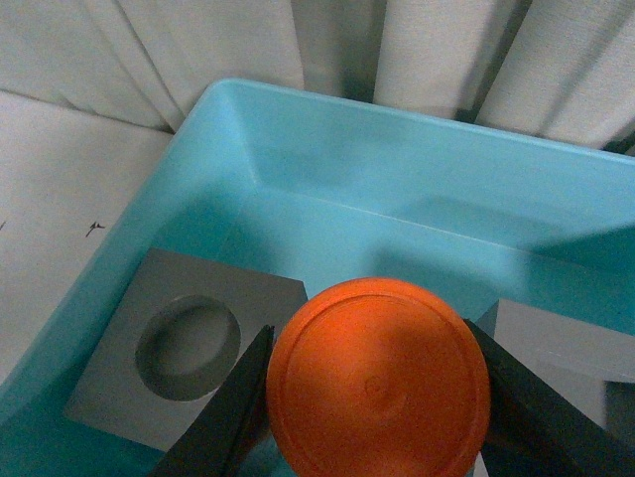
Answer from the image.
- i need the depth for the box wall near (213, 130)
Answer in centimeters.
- approximately 26.1 centimeters
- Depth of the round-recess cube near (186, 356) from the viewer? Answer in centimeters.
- approximately 19.5 centimeters
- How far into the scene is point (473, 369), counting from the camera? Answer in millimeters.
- approximately 80 millimeters
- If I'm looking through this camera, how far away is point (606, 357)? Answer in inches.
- approximately 7.0 inches
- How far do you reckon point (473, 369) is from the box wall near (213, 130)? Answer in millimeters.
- approximately 231 millimeters
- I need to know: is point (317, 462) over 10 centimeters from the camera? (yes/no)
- no
